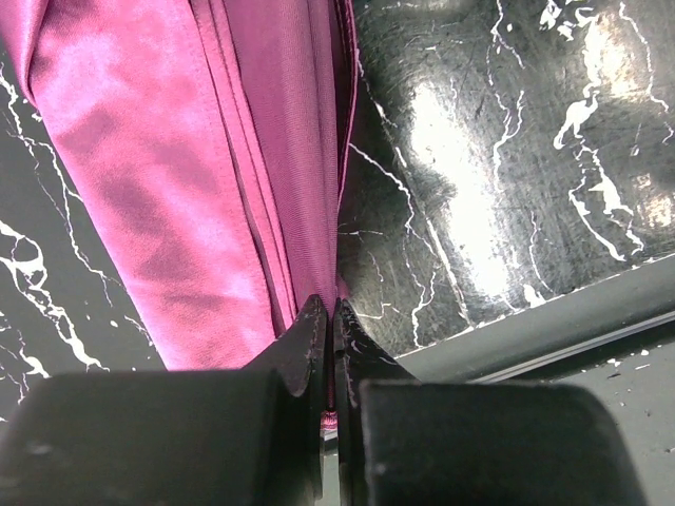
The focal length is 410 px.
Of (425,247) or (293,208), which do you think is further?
(425,247)

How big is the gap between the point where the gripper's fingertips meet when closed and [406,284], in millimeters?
67

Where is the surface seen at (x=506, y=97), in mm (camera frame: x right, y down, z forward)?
(72, -68, 175)

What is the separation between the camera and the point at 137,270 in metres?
0.199

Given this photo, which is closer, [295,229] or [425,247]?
[295,229]

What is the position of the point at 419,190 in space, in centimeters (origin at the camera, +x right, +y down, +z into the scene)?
(3.7, -3.1, 19.1)

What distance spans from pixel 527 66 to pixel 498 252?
82 millimetres

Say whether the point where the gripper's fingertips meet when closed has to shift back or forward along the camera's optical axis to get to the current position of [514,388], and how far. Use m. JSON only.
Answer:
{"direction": "back", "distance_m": 0.116}

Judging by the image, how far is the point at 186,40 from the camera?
16.6 centimetres

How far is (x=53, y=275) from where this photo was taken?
22.3 cm

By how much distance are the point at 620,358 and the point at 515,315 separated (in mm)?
59

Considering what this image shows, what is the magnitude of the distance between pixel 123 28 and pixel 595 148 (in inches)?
8.10

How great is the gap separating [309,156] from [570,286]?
0.140 metres

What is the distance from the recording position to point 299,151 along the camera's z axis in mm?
158

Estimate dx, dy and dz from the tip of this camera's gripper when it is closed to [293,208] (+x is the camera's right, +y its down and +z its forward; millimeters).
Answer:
(-17, -39, 19)

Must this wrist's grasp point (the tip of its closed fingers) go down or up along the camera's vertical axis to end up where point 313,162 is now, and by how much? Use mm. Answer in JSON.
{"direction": "up", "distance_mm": 56}

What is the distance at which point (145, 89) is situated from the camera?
0.569 feet

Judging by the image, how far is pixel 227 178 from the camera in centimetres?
18.3

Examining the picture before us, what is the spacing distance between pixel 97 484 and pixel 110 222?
19.2 centimetres

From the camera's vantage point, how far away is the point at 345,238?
201 millimetres

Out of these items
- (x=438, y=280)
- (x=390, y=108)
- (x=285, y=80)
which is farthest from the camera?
(x=438, y=280)

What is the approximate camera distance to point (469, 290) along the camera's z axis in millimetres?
204

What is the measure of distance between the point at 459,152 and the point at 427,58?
42 millimetres

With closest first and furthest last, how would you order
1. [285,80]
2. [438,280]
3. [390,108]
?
1. [285,80]
2. [390,108]
3. [438,280]

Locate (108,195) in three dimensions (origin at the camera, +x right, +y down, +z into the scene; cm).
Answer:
(-10.7, -2.8, 18.9)

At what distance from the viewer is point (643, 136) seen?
0.174m
